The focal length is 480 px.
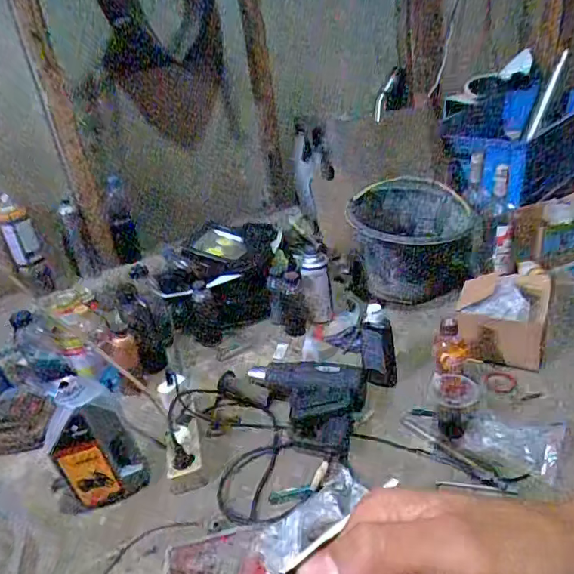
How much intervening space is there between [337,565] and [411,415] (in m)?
0.686

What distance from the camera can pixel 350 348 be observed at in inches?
40.92

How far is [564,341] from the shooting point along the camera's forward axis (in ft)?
2.941

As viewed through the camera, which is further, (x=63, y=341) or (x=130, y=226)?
(x=130, y=226)

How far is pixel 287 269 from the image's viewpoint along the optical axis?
1.061m

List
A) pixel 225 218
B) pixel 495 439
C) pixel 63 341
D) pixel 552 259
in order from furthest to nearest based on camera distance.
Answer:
pixel 225 218
pixel 552 259
pixel 63 341
pixel 495 439

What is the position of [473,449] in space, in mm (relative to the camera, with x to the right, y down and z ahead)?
(285, 248, 736)

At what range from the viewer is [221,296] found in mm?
1094

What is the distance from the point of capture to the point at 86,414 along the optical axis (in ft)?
2.297

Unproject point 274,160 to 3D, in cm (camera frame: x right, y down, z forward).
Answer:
(-3.1, -31.2, 119.0)

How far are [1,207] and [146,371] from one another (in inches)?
21.14

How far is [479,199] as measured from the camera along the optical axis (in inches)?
44.20

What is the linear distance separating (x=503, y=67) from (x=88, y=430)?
56.87 inches

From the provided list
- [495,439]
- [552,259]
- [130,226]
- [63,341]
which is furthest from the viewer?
[130,226]

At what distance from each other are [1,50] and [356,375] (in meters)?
0.984

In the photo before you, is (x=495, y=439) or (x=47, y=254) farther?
(x=47, y=254)

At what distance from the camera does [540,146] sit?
1302mm

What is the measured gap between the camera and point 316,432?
2.661 feet

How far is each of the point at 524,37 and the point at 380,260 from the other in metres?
0.830

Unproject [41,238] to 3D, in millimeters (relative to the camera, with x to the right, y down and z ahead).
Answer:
(-608, -121, 1197)

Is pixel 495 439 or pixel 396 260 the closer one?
pixel 495 439

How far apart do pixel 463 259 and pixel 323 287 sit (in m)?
0.314

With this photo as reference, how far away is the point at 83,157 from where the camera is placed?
1.158 meters
